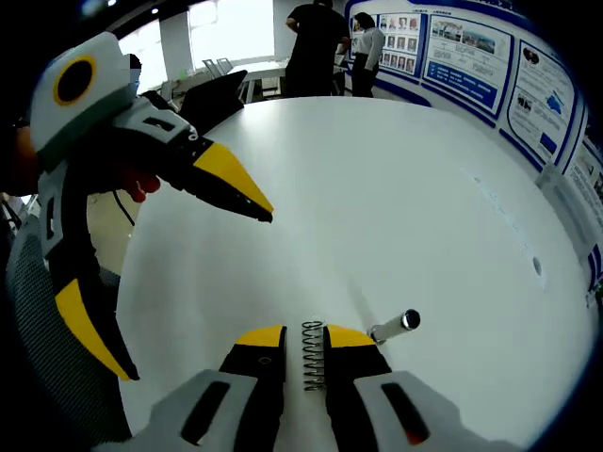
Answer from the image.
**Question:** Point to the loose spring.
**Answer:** 313,357

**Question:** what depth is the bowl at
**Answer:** This photo doesn't show any bowl.

